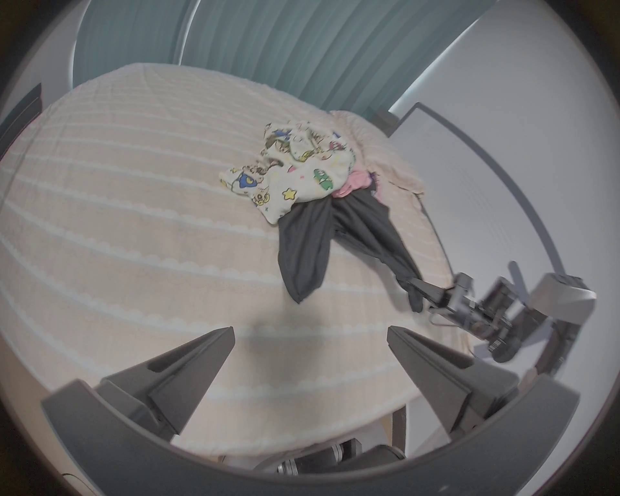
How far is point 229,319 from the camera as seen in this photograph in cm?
19.4

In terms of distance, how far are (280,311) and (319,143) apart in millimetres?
363

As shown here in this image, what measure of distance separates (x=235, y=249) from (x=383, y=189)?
0.63m

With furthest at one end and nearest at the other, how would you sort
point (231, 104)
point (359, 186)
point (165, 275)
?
point (231, 104), point (359, 186), point (165, 275)

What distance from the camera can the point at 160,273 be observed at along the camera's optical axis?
0.573 feet

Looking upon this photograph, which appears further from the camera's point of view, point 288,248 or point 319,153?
point 319,153

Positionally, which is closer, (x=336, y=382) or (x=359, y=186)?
(x=336, y=382)

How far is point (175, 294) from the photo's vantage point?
0.572 ft

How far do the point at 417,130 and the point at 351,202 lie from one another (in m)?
1.01

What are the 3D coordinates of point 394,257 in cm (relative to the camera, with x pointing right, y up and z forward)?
(18.3, -2.1, 33.8)

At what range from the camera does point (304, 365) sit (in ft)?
0.68

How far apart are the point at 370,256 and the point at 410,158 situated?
0.90 meters

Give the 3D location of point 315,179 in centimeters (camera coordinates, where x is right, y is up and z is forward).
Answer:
(1.0, 12.5, 29.2)

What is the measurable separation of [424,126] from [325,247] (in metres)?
1.15

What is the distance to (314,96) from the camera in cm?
109.2

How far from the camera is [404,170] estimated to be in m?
0.72

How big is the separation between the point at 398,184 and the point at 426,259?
0.41 metres

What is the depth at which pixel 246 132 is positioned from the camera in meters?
0.41

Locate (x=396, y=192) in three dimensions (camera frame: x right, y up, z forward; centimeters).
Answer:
(40.8, 26.3, 71.4)

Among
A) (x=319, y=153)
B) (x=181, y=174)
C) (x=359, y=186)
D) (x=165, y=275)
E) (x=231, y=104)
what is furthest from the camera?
(x=231, y=104)

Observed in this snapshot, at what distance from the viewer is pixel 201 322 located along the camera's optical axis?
0.577ft

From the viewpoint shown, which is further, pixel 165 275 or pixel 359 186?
pixel 359 186

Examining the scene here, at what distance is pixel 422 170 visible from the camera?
0.79 meters
